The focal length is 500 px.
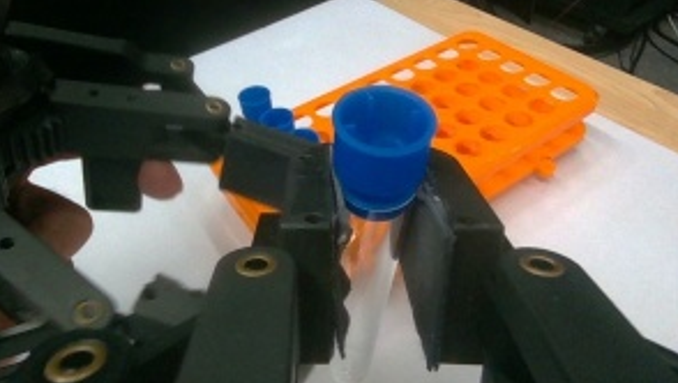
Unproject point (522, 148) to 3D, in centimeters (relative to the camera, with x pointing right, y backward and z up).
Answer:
(11.2, -31.0, 2.6)

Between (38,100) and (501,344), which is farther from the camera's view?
(38,100)

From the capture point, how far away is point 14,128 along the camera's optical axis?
130 mm

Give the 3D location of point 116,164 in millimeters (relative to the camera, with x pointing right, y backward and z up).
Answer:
(-73, -160, 9)

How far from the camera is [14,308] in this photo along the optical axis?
10.5cm

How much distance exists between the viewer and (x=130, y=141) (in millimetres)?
146

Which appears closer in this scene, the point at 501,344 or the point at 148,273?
the point at 501,344

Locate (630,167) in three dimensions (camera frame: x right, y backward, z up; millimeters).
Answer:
(202, -354, 17)

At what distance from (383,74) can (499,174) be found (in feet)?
0.369

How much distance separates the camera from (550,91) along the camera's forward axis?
344 millimetres

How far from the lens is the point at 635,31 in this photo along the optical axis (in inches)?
61.19

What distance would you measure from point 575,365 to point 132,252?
32.5 centimetres

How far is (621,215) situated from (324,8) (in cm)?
37.4

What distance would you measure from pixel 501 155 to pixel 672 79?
4.818 feet

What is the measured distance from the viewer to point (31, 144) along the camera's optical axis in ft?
0.442

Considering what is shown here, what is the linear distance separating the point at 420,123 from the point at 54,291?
77 millimetres

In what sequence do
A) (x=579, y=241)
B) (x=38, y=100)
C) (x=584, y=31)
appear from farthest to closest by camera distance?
(x=584, y=31)
(x=579, y=241)
(x=38, y=100)

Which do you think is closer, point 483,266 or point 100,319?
point 483,266

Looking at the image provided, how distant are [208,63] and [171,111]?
378 millimetres

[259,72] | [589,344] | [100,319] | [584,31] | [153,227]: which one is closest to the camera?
[589,344]

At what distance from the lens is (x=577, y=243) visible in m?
0.313

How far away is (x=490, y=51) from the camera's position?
1.266ft

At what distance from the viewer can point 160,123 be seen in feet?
0.466
